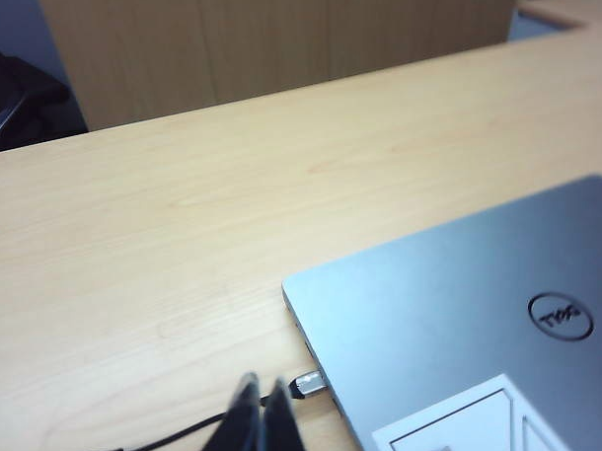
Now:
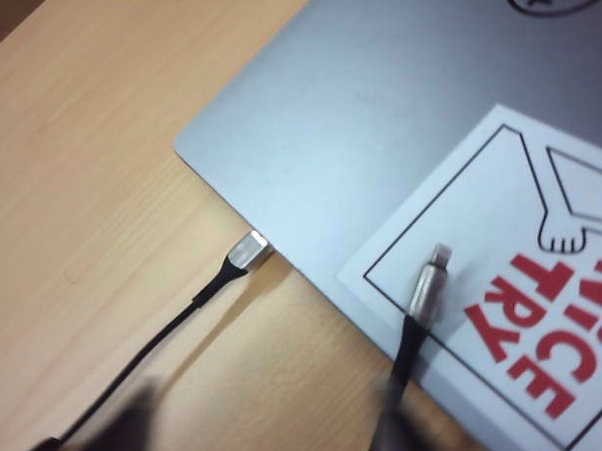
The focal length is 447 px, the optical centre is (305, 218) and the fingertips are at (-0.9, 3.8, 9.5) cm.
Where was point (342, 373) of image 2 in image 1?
out of view
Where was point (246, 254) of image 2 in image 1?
[309, 385]
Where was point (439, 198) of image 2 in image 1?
[452, 416]
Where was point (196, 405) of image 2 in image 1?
out of view
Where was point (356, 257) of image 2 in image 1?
[388, 427]
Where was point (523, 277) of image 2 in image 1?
out of view
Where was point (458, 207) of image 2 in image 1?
[462, 428]
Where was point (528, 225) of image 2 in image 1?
out of view
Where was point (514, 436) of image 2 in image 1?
out of view
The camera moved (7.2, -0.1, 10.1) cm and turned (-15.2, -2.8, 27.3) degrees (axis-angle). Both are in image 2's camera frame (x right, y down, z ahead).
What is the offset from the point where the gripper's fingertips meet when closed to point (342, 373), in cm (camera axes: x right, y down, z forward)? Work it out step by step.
In image 1: out of view, so can't triangulate
Estimated depth ≈ 16.9 cm
Right of the camera = (x − centre x) × depth / focal length = (342 − 305) × 16.9 / 447 = 1.4 cm
Down from the camera = (y − centre y) × depth / focal length = (373 − 218) × 16.9 / 447 = 5.9 cm
From the fingertips = (right, down, depth) − fingertips = (1.4, 5.9, 16.9) − (-0.9, 3.8, 9.5) = (2.3, 2.1, 7.4) cm
Between the fingers? no
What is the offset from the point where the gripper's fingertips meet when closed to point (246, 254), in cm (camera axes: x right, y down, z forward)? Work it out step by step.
In image 1: (309, 385)
Lens distortion: small
Without the rotation = (309, 385) rotated by (15.2, 2.8, -27.3) degrees = (375, 240)
Disparity in x = 375 − 246 = 129 px
Pixels from centre = 375 − 305 = 70 px
Depth = (focal length × move right − pixels from centre × move ahead) / disparity = (447 × 7.2 − 70 × 10.1) / 129 = (3218.4 − 707) / 129 = 2511.4 / 129 = 19.5 cm
Right of the camera = (x − centre x) × depth / focal length = (246 − 305) × 19.5 / 447 = -2.6 cm
Down from the camera = (y − centre y) × depth / focal length = (254 − 218) × 19.5 / 447 = 1.6 cm
From the fingertips = (right, down, depth) − fingertips = (-2.6, 1.6, 19.5) − (-0.9, 3.8, 9.5) = (-1.7, -2.2, 10.0) cm
Between the fingers? no
